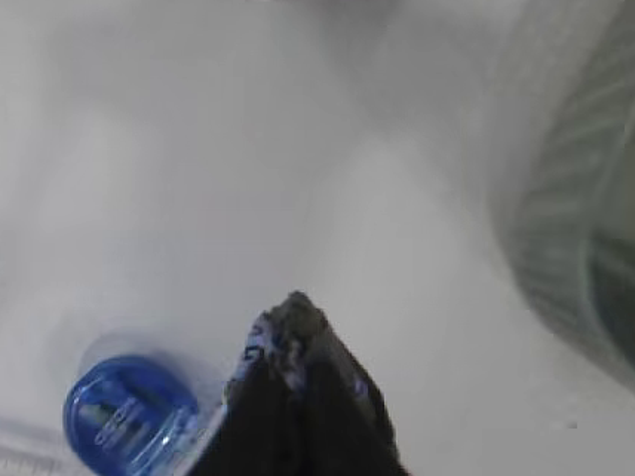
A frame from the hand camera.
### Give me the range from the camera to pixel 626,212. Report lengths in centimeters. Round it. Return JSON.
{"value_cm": 26}

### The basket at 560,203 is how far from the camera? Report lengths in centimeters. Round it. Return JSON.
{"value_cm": 20}

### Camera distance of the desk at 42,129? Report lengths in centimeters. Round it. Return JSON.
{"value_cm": 25}

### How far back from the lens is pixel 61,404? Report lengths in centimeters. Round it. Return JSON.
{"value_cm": 25}

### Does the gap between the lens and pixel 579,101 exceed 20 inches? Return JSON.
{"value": false}

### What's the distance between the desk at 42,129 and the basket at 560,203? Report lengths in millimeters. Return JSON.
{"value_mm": 171}

